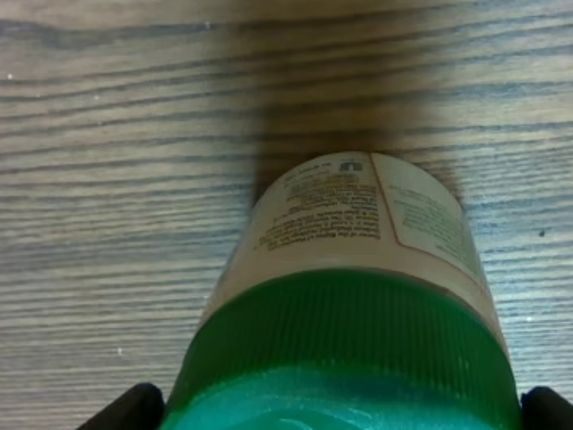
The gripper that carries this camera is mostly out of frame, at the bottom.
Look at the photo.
Work out how much the end effector should move sideways and vertically to point at the green ribbed lid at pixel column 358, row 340. Measure in centimeters. Use signs: + is right and up.
=> 0.2, 2.6
